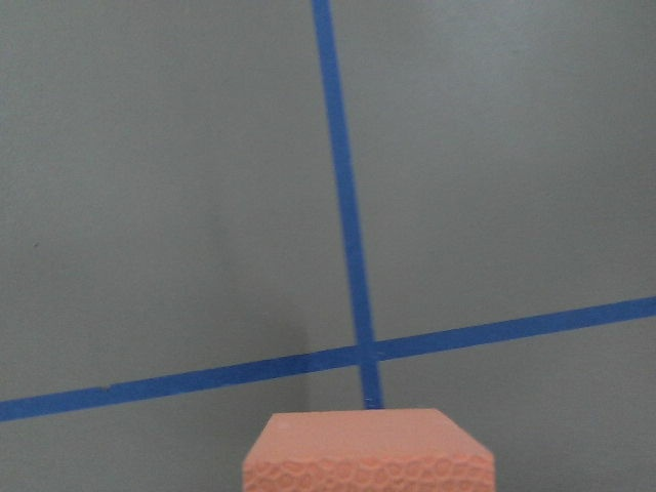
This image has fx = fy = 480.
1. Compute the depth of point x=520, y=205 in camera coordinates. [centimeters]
26.0
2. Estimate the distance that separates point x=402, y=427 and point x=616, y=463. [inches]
6.8
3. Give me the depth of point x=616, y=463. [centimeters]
24.4
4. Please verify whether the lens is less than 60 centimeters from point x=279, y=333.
Yes
